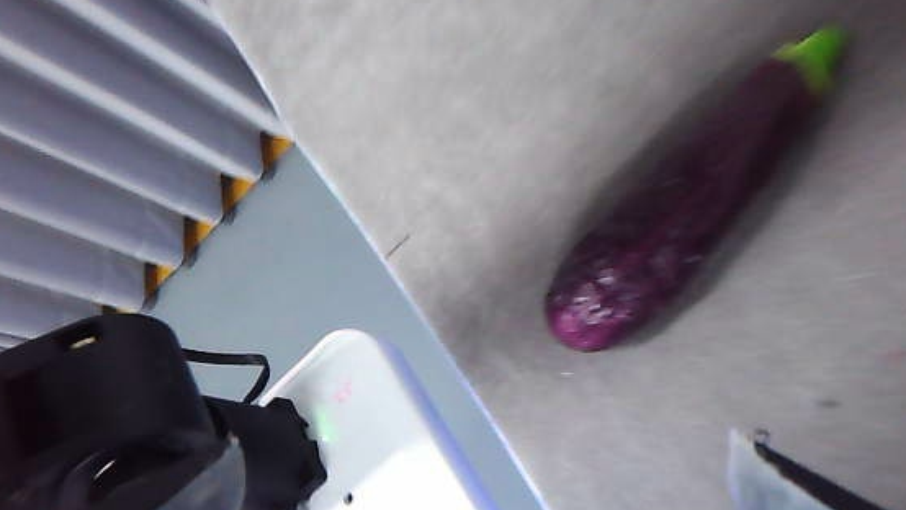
**is the eggplant over 0.08 metres wide**
no

**Work out how far the eggplant is from the camera's viewpoint. In metres, please. No need to be exact.**
0.29

**Please tell me the depth of the grey table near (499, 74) as seen from the camera. In metres, please. No need to be exact.**
0.39

**Give me a length estimate for the eggplant. In metres, please. No need to be exact.**
0.16

**From the eggplant near (679, 195), how far is the grey table, in metres? No need to be exact.**
0.14

